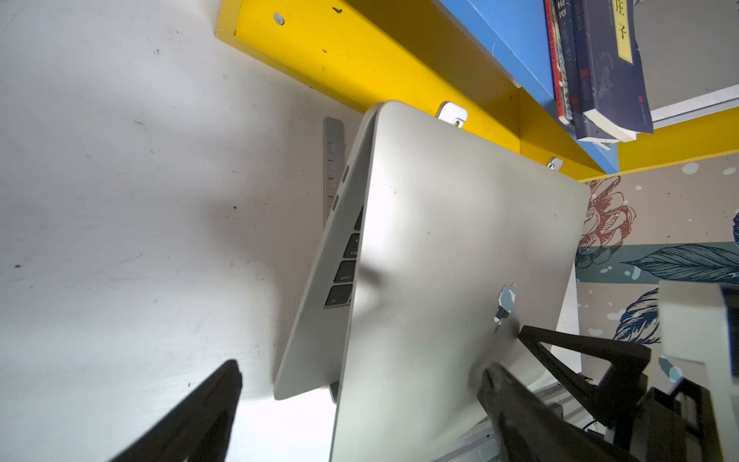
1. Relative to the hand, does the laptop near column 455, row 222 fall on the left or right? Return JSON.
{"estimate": "right"}
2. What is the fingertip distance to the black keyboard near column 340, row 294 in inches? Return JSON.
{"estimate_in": 3.1}
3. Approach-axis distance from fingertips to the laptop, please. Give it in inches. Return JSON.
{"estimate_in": 2.6}
